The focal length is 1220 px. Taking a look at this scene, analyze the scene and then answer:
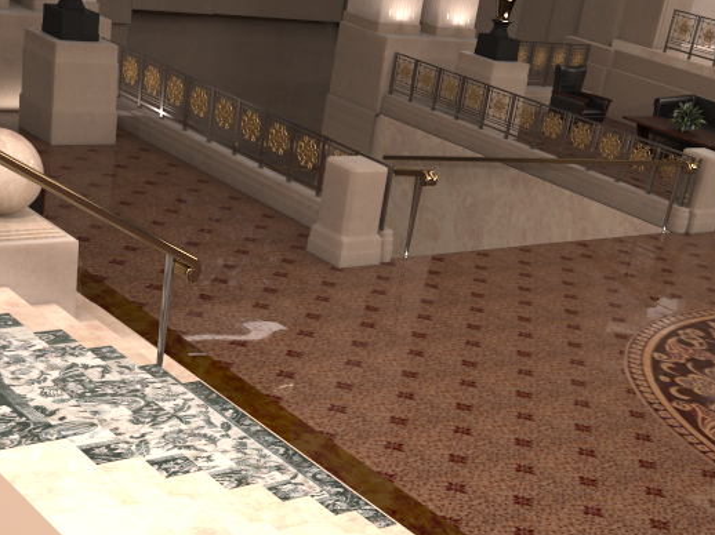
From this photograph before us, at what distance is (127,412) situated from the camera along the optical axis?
5.36m

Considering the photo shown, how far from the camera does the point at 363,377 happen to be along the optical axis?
801 cm

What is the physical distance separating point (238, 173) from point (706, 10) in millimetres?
15738

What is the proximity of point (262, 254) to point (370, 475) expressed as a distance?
3.76 meters

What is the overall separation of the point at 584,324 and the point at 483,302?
2.71 feet

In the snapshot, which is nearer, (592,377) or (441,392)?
(441,392)

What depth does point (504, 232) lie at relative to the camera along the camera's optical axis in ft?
49.2

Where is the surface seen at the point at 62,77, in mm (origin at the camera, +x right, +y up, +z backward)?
(-2804, 1767, -12182)

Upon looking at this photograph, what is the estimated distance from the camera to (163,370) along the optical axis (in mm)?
6859

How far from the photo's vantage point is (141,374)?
6393 millimetres

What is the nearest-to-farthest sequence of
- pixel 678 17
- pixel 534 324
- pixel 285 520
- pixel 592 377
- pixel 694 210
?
pixel 285 520 → pixel 592 377 → pixel 534 324 → pixel 694 210 → pixel 678 17

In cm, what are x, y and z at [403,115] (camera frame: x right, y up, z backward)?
(60, 193, -1630)

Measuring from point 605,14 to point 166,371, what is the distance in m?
14.4

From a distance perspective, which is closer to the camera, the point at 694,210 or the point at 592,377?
the point at 592,377

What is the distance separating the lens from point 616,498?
688 cm

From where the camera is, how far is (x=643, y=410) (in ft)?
27.0

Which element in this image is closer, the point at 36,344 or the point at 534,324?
the point at 36,344

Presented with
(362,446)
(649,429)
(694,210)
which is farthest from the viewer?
(694,210)

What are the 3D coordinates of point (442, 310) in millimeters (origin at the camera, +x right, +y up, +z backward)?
(659, -338, -9518)

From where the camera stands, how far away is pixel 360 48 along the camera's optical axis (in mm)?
16763

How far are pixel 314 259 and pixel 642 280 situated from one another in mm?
3139

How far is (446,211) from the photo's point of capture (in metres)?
15.8

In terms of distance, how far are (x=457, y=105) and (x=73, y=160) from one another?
5.52 metres
